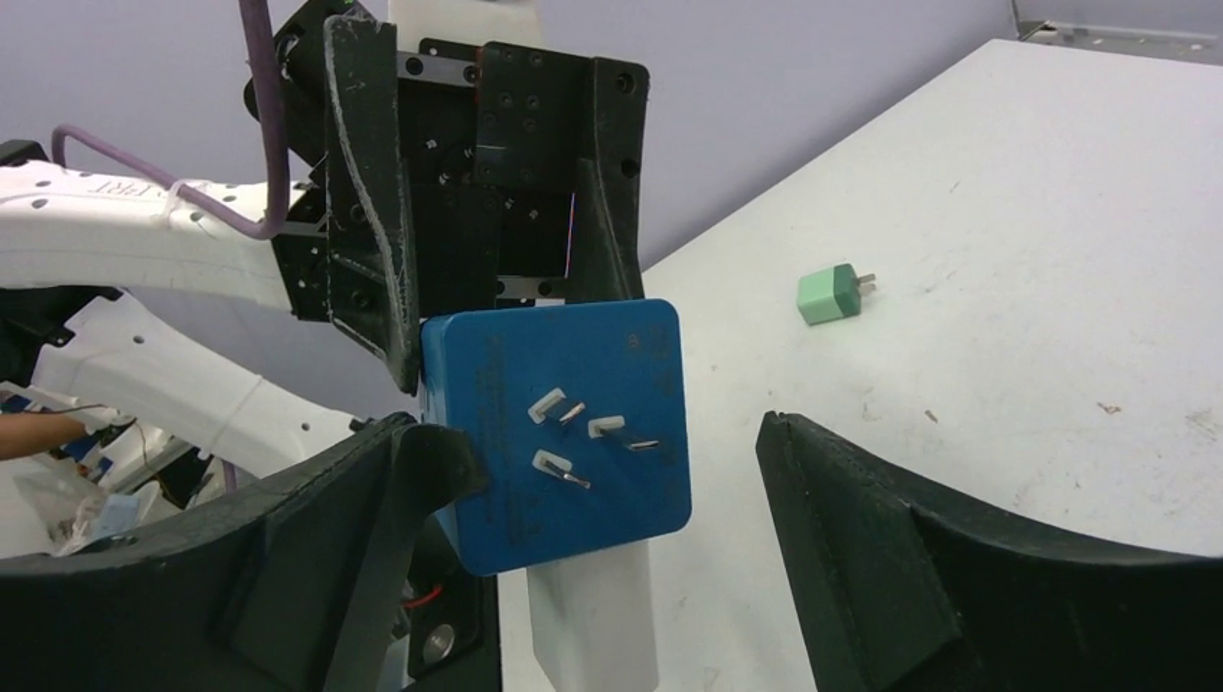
the blue cubic plastic socket_width:
51 millimeters
the blue cubic plastic socket depth (from camera):
147 millimeters
